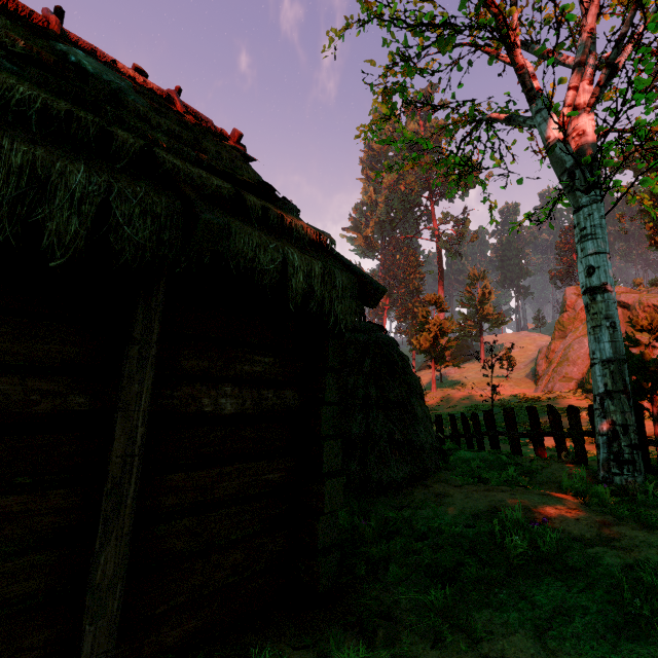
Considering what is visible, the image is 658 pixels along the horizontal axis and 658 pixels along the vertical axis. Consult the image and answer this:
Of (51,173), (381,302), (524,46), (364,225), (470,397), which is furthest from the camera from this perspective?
(364,225)

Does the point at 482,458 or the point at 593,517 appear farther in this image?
the point at 482,458

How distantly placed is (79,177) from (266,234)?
157cm

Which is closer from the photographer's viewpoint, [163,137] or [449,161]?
[163,137]

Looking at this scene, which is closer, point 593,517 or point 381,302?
point 593,517

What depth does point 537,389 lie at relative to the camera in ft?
103

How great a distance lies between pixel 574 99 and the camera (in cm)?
692

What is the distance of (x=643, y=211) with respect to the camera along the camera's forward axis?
1409 inches

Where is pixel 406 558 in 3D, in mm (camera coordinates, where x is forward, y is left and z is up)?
(3703, -874, -2586)

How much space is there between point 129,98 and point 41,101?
2187mm

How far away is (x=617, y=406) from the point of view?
241 inches

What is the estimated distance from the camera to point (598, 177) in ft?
22.2

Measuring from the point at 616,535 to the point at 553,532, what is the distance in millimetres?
582

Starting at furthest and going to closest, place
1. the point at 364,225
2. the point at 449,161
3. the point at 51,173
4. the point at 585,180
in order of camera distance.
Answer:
the point at 364,225 → the point at 449,161 → the point at 585,180 → the point at 51,173

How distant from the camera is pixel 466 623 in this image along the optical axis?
2.70 metres

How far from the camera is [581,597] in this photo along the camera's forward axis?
2.73 m

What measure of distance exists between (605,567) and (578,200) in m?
6.84

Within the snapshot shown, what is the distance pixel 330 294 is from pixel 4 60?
3.52 meters

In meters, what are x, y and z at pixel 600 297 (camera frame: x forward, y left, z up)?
(6.46, -5.34, 0.62)

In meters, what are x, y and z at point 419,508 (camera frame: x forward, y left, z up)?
(4.59, -1.27, -2.50)

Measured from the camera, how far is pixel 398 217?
7344 centimetres

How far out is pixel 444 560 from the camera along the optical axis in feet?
11.4

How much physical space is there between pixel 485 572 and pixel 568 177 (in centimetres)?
763
